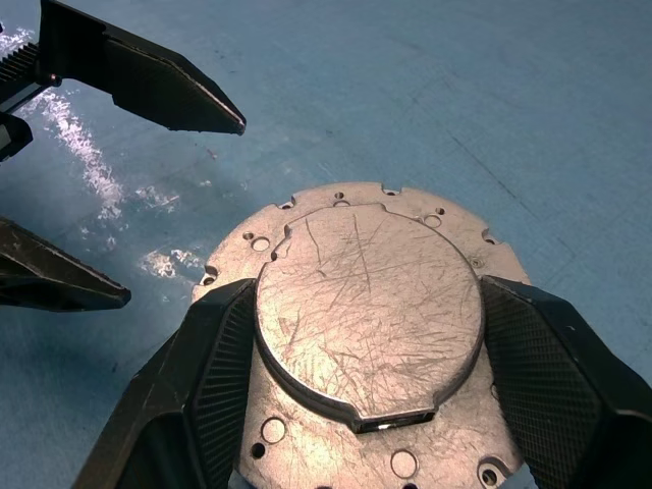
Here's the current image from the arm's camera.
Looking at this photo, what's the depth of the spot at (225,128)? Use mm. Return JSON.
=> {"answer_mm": 145}
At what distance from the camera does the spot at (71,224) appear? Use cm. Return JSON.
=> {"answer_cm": 18.0}
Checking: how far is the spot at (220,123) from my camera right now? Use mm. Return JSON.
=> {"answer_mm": 144}
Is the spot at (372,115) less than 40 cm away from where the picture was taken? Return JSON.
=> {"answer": true}
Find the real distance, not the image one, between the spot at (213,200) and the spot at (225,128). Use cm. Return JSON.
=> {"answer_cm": 5.1}
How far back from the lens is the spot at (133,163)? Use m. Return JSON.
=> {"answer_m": 0.202}
